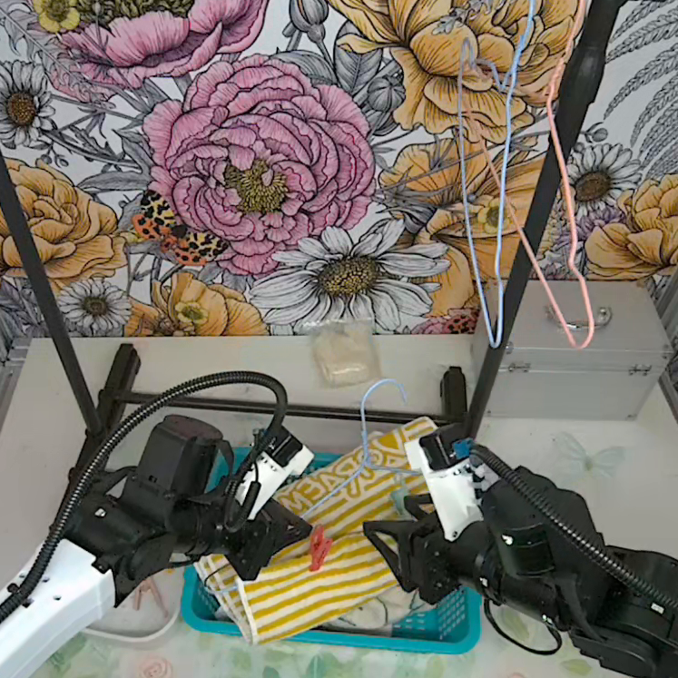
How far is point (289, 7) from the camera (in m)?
0.853
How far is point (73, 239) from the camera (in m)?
1.111
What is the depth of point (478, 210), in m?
1.072
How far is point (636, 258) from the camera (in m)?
1.151
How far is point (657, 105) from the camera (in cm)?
95.4
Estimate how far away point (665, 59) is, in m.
0.907
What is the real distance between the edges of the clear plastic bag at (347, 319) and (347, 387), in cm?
13.6
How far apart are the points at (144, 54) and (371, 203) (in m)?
0.383
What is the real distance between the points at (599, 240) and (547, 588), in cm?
78.3
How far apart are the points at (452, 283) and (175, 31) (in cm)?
58.4
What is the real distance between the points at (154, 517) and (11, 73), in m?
0.668
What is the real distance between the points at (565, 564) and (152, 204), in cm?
82.8
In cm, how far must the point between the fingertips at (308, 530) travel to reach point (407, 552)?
18.5
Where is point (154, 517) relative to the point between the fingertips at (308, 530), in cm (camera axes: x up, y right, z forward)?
4.0, -13.5, -15.8
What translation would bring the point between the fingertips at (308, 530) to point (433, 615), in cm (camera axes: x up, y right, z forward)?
-13.8, 16.5, 14.4
